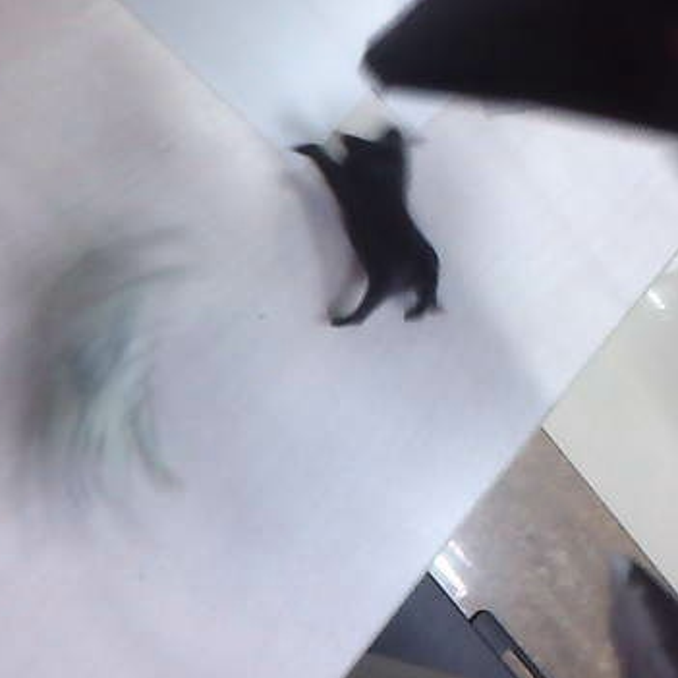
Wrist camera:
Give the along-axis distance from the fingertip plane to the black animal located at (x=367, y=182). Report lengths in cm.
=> 17.1 centimetres.
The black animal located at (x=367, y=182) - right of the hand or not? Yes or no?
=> Yes.
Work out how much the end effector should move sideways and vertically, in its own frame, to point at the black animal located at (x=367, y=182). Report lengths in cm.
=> Right by 1.1 centimetres, then down by 2.9 centimetres.
